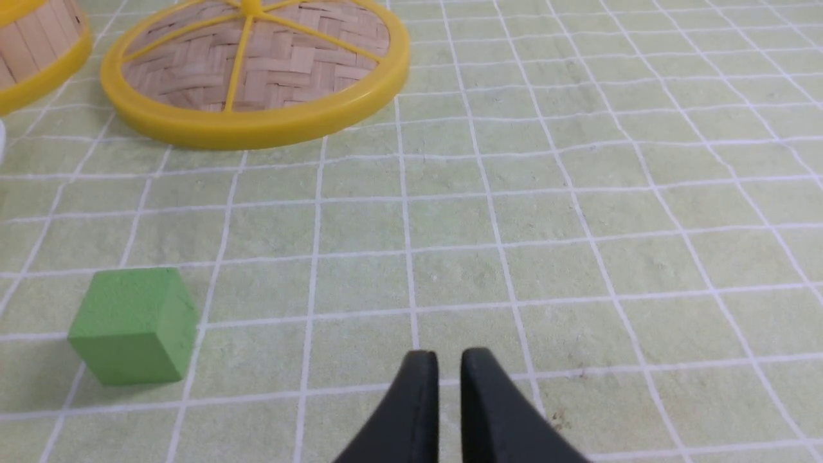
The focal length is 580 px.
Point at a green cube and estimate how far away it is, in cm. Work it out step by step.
Position in the image: (132, 325)
Edges: (130, 269), (136, 384)
Span in the image = sqrt((136 - 130)**2 + (384 - 269)**2) = 115 px
Physical span ~ 4.8 cm
Distance = focal length * physical span / span in the image = 580 * 4.8 / 115 = 24.2 cm
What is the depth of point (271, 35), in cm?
41.3
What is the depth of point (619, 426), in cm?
23.1
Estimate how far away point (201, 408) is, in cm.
24.0
